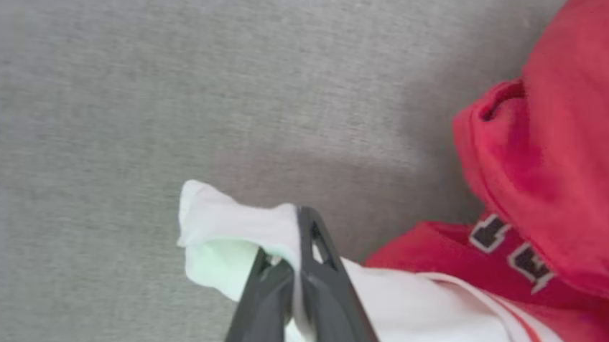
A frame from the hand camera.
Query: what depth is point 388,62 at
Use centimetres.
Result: It's roughly 16.8 centimetres from the lens.
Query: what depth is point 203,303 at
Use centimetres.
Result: It's roughly 16.9 centimetres from the lens.
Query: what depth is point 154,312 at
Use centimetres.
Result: It's roughly 16.5 centimetres from the lens.
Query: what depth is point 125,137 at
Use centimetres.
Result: It's roughly 14.9 centimetres from the lens.
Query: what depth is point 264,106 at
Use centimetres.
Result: It's roughly 15.9 centimetres from the lens.
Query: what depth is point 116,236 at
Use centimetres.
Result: It's roughly 15.5 centimetres from the lens.
